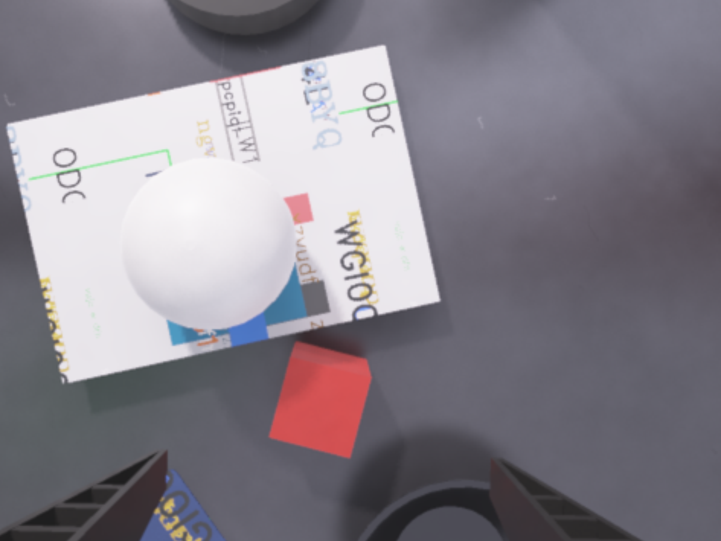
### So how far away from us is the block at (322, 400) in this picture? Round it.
Somewhere near 24 centimetres.

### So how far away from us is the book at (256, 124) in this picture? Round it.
Somewhere near 25 centimetres.

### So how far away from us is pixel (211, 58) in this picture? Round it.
Somewhere near 27 centimetres.

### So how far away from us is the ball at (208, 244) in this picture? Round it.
Somewhere near 19 centimetres.

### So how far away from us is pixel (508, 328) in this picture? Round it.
Somewhere near 28 centimetres.

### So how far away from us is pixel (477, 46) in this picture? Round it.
Somewhere near 27 centimetres.

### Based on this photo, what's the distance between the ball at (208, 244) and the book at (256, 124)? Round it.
I'd say 9 centimetres.

